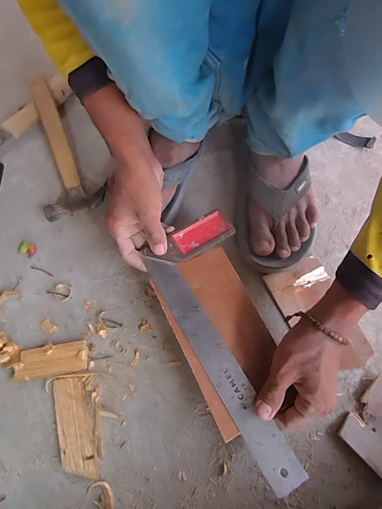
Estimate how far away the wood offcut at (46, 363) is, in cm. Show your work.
Edge pixels: (13, 367), (88, 353)
Actual size ≈ 9.4 cm
Apparent size = √((88 − 13)² + (367 − 353)²) = 76 px
Focal length ≈ 290 px
Depth = focal length × actual size ÷ apparent size = 290 × 9.4 ÷ 76 = 35.9 cm
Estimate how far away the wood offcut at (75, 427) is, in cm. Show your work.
Edge pixels: (69, 377), (82, 477)
Actual size ≈ 11.6 cm
Apparent size = √((82 − 69)² + (477 − 377)²) = 101 px
Depth = focal length × actual size ÷ apparent size = 290 × 11.6 ÷ 101 = 33.3 cm
